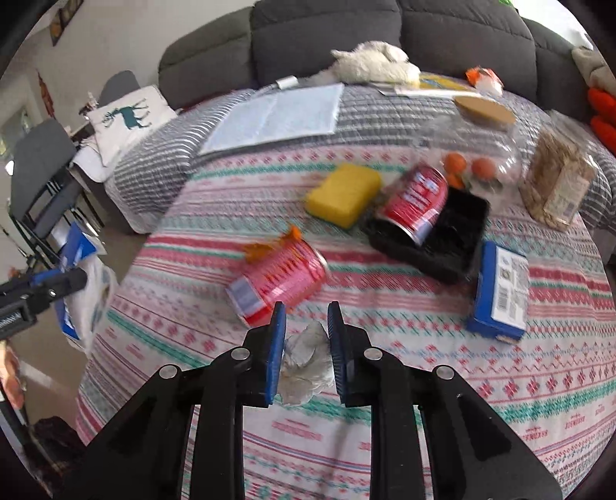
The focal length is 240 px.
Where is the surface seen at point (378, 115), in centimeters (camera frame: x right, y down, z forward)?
(11.7, -22.8, 34.1)

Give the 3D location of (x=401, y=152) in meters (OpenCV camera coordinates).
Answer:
(0.143, -0.153, 0.325)

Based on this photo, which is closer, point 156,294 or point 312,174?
point 156,294

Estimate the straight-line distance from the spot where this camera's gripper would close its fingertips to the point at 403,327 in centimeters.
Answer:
9.3

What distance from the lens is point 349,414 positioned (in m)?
0.143

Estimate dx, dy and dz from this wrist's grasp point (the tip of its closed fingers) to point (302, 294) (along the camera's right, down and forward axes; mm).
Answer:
(-6, -1, 66)

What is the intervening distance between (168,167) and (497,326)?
2.230 feet

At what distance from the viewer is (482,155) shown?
19.4 cm

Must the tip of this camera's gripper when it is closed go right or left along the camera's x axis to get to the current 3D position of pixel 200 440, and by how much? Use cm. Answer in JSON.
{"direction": "left", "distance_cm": 2.8}

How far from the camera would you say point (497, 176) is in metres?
0.208

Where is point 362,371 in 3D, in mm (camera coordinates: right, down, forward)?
(19, 41, 73)

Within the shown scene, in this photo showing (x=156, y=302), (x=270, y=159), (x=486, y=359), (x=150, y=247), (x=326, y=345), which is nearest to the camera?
(x=326, y=345)

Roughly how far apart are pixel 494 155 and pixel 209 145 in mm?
495

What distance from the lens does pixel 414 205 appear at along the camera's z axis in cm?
18.7

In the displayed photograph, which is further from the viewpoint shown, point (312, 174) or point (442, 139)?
point (312, 174)

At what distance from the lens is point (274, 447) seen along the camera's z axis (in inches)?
5.29

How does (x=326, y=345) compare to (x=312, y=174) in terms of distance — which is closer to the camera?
(x=326, y=345)

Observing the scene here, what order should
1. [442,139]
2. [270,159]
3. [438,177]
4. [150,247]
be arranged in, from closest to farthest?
[438,177]
[442,139]
[150,247]
[270,159]

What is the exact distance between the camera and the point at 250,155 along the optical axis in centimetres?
39.9

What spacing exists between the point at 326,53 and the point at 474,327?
2.793ft

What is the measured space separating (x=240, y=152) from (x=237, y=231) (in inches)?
7.95

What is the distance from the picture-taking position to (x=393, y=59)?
0.450 meters

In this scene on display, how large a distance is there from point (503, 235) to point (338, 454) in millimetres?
273

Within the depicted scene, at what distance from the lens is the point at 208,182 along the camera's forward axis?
0.392 m

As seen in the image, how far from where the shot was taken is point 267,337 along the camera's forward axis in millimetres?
90

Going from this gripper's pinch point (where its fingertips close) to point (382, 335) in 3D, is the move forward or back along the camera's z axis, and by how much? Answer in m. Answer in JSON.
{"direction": "forward", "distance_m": 0.048}

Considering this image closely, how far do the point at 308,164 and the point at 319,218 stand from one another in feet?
0.410
